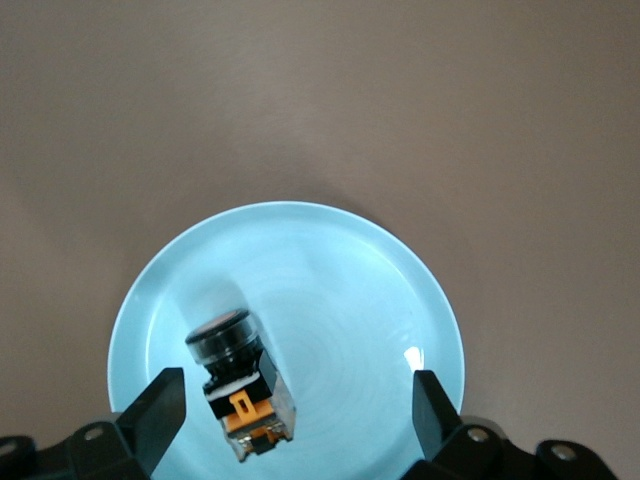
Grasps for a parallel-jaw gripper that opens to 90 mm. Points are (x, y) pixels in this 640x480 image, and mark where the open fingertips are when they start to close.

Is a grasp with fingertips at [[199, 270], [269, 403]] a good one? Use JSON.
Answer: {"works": false, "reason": "finger_hits_object"}

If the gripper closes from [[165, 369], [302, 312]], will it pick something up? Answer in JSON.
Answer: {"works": true}

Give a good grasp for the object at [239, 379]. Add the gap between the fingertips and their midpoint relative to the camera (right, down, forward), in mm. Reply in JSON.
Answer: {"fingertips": [[197, 407], [296, 336]], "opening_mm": 67, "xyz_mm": [-42, 69, 210]}

